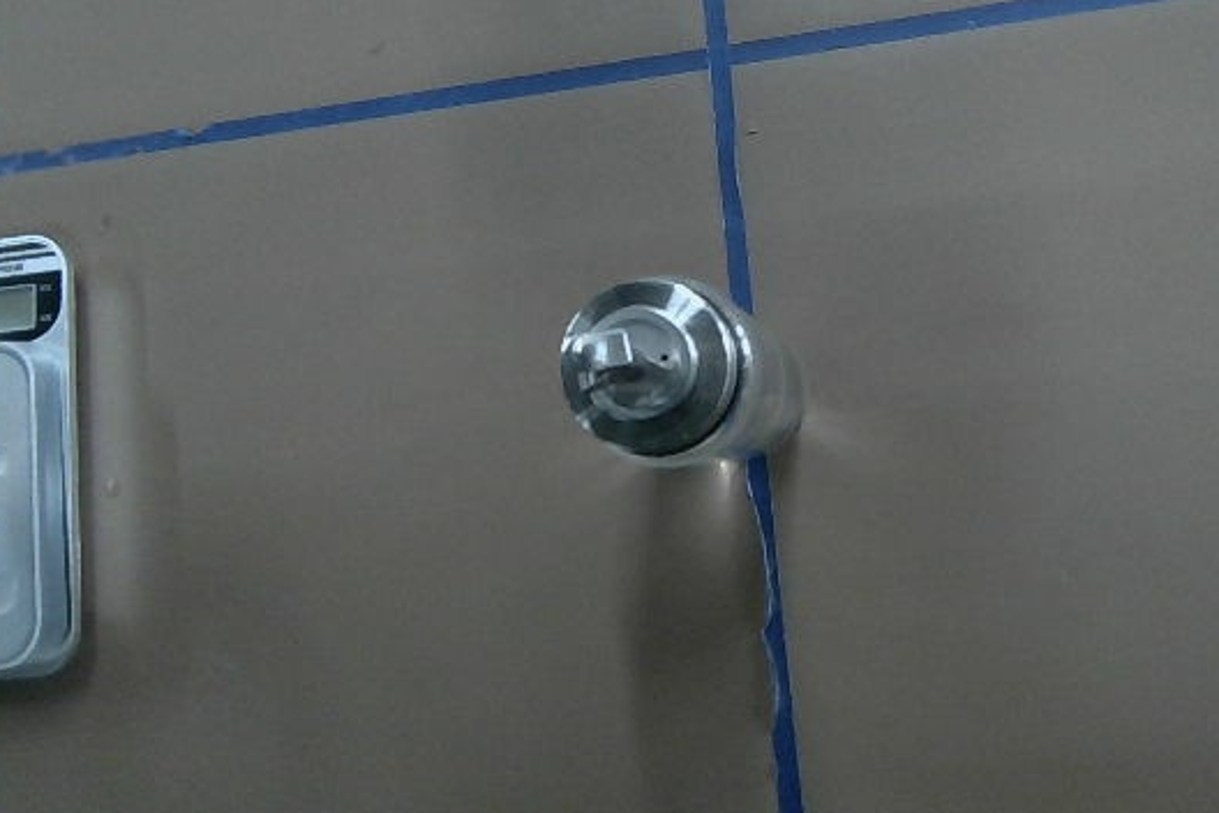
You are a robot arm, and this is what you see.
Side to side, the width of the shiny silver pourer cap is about 5.2 cm.
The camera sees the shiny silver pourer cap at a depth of 30.1 cm.
